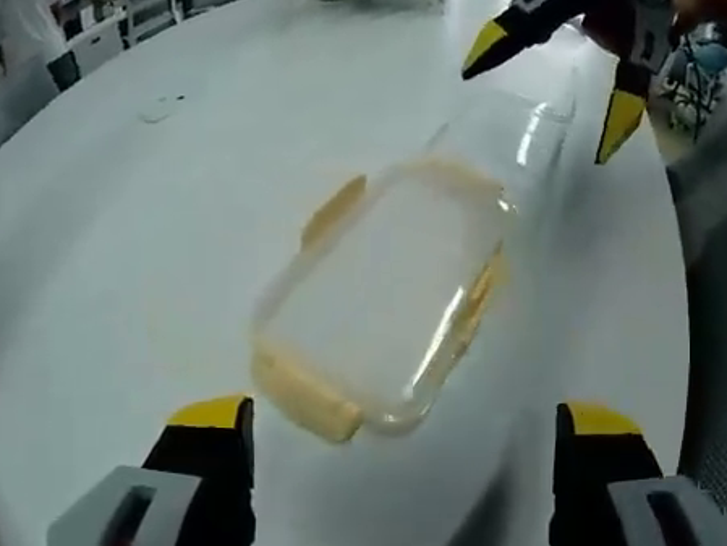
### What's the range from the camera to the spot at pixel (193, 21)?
0.681 m

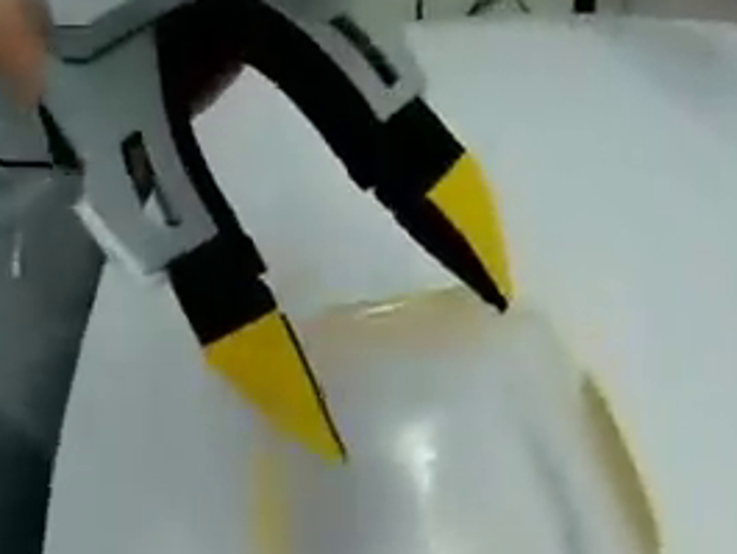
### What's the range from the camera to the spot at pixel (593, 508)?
0.219 m

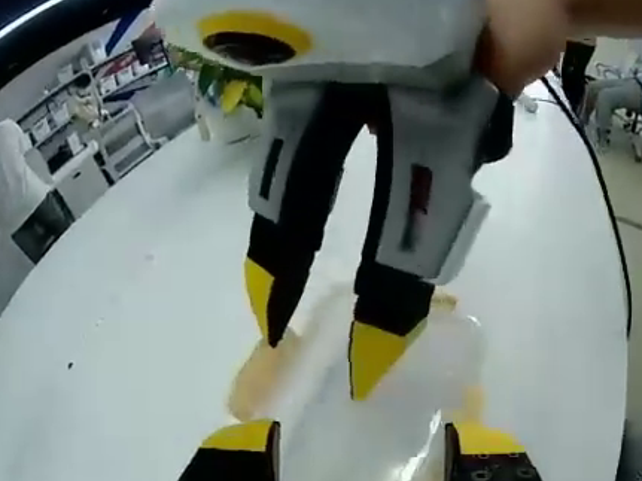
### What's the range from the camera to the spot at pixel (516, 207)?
0.331 m

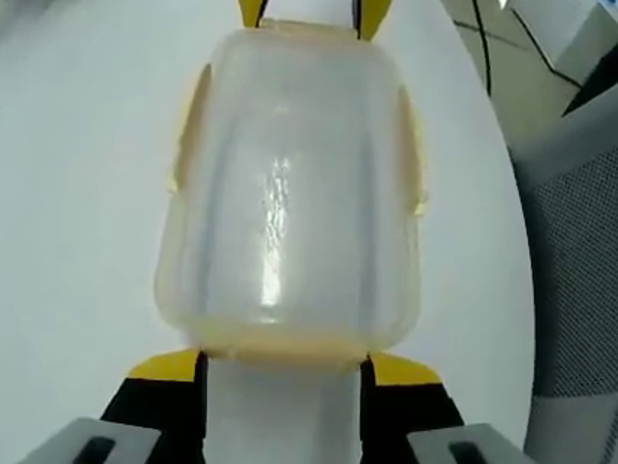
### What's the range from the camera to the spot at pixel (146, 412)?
0.066 m

